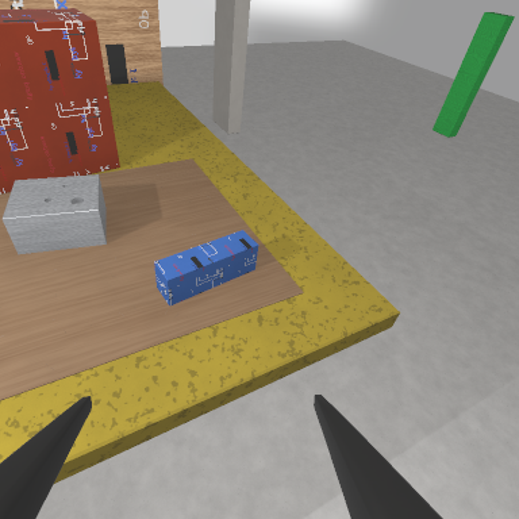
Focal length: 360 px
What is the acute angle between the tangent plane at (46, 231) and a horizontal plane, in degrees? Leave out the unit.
90
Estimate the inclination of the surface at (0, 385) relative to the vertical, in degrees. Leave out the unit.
90
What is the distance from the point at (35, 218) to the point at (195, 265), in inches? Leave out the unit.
7.0
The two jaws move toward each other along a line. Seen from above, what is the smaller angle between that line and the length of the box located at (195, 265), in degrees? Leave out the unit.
33
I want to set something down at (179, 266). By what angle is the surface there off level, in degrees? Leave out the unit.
2
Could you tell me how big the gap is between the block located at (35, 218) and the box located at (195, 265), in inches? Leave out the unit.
3.7
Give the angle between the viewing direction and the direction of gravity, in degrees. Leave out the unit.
48
